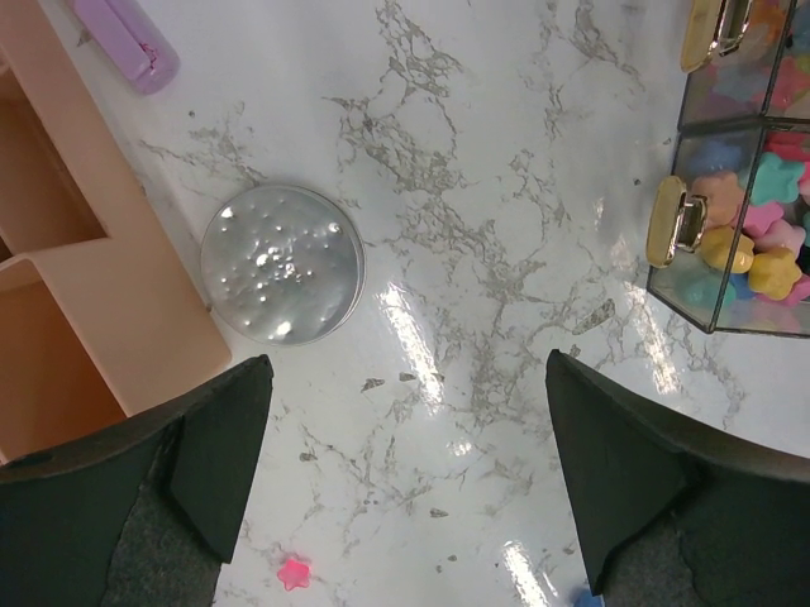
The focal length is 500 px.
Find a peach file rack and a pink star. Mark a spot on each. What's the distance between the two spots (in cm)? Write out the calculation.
Peach file rack: pixel (108, 331), depth ≈ 19.9 cm
Pink star: pixel (294, 574), depth ≈ 31.8 cm
Difference across the image ≈ 17.0 cm
Depth difference = 31.8 - 19.9 = 11.9 cm
Straight-line distance = √(difference across the image² + depth difference²) = √(17.0² + 11.9²) = 20.8 cm
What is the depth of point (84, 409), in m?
0.244
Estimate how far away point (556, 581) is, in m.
0.306
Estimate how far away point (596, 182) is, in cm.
24.5
